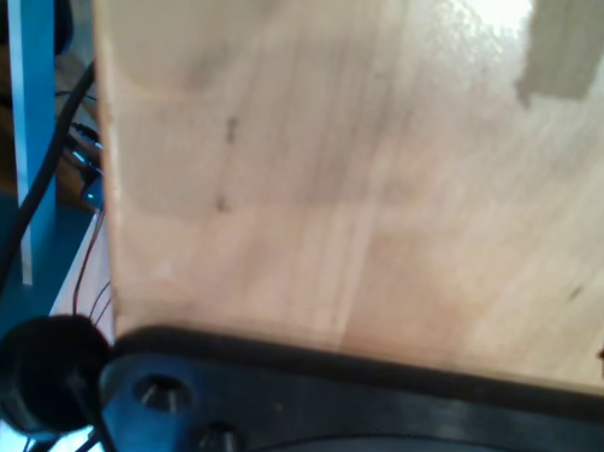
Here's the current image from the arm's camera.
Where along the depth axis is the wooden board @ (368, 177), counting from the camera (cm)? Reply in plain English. Close to 10.8 cm.
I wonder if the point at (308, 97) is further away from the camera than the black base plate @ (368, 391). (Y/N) N
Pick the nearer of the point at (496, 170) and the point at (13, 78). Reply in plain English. The nearer one is the point at (496, 170).
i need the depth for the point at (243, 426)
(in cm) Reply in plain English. Depth: 14.1 cm.
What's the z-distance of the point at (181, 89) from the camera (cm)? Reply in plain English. Maybe 10.2 cm.
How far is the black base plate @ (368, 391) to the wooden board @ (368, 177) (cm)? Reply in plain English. Roughly 4.3 cm in a straight line.
